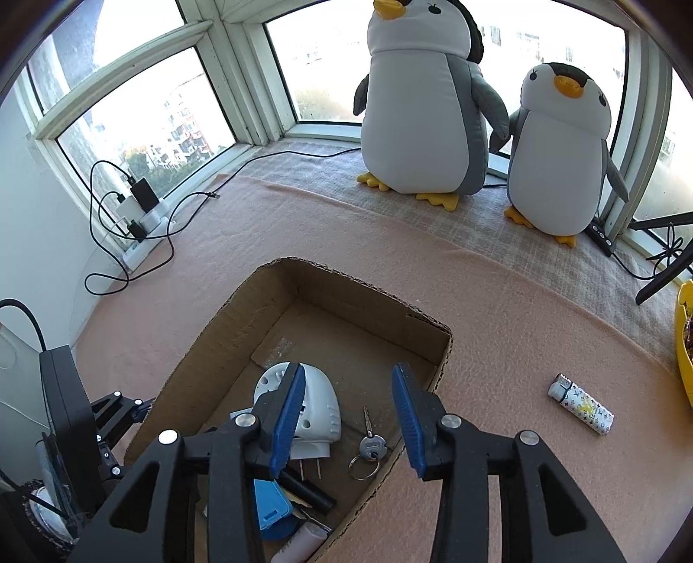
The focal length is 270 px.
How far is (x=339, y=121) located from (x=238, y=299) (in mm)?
462

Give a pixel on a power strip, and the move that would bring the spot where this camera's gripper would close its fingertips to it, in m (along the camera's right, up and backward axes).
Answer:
[139,254], offset (-0.395, 0.124, -0.260)

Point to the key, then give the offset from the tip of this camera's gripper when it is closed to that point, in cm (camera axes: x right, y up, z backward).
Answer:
[368, 442], offset (1.5, -6.9, -5.1)

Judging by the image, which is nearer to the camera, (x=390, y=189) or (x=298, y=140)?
(x=390, y=189)

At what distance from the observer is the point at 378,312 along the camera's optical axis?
20.0 cm

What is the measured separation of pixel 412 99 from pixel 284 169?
29.1 cm

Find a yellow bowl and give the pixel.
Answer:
[684,347]

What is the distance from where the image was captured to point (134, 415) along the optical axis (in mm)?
167

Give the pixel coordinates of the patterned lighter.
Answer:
[581,405]

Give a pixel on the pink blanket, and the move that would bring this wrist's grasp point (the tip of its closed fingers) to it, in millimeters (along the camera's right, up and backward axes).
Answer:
[520,325], offset (158, 14, -80)

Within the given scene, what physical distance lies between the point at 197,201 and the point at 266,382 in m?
0.459

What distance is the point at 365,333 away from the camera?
0.233 metres

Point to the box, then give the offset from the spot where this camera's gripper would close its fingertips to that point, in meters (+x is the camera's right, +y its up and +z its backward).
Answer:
(277, 282), offset (-0.065, 0.054, -0.111)

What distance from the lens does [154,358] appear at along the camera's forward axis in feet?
0.893

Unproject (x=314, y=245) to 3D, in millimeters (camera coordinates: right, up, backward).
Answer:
(-39, 66, -313)

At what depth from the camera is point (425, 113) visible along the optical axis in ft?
0.770

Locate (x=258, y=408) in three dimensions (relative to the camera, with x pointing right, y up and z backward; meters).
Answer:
(-0.031, -0.038, -0.085)

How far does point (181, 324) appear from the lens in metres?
0.293

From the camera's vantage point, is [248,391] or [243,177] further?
[243,177]

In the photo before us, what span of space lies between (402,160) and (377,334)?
21.8 centimetres

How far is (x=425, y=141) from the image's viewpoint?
26.1 centimetres

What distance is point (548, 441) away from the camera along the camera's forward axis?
149 mm

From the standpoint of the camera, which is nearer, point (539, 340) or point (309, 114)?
point (539, 340)
